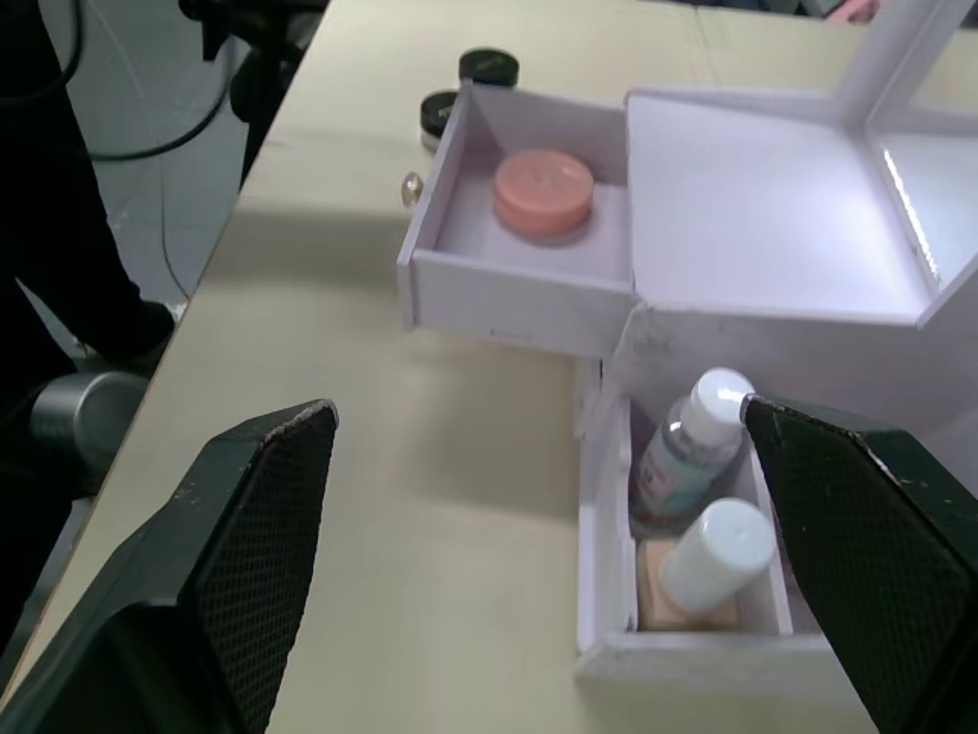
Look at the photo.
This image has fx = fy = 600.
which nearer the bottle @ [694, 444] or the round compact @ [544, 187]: bottle
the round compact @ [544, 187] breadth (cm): 4.9
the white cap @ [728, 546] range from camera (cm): 17.6
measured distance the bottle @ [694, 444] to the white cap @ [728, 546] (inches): 2.0
